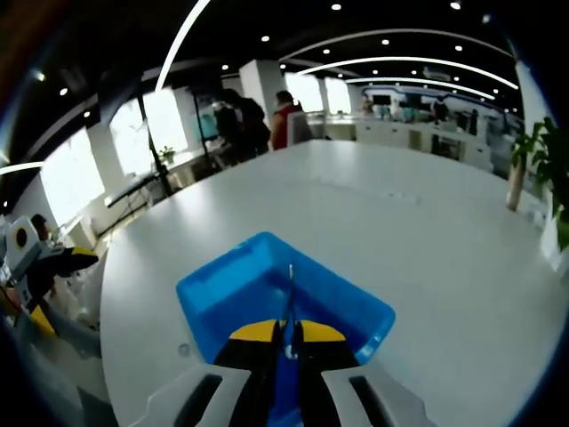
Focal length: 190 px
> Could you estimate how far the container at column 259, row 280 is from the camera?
22.8 centimeters
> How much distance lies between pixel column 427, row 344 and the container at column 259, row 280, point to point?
20.7 centimeters
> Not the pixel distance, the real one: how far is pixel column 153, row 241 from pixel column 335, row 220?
41.2 centimeters
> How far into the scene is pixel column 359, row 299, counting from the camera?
13.1 centimeters
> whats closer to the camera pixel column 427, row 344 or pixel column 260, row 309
pixel column 427, row 344
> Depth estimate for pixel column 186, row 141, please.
338.3 centimeters
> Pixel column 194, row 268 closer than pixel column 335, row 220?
yes
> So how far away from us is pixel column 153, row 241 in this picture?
37.1 centimeters
